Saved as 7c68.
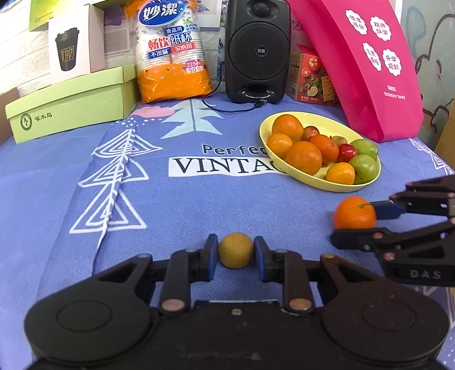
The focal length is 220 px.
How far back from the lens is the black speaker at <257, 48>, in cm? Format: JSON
{"answer_cm": 34.3}
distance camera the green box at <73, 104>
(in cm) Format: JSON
{"answer_cm": 29.1}
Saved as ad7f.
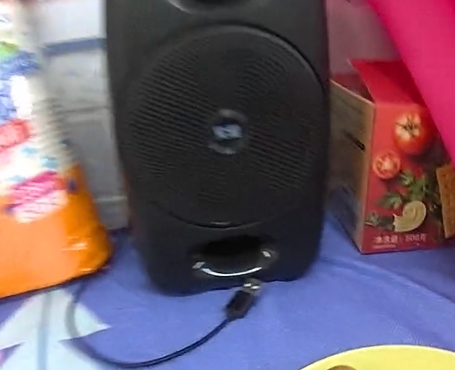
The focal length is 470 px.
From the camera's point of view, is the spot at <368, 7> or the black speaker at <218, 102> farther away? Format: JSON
{"answer": "spot at <368, 7>"}
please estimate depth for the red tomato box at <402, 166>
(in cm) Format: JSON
{"answer_cm": 30.5}
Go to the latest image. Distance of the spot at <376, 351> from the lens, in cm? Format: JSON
{"answer_cm": 23.0}
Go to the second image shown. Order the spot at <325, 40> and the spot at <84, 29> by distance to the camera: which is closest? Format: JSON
{"answer": "spot at <325, 40>"}
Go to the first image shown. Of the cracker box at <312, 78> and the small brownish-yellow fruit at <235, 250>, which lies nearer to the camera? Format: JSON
{"answer": "small brownish-yellow fruit"}
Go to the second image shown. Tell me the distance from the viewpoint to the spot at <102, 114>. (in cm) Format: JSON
{"answer_cm": 37.4}
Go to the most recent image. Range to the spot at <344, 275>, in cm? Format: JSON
{"answer_cm": 31.3}
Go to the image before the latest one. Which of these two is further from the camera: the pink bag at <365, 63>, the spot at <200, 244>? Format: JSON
{"answer": "pink bag at <365, 63>"}
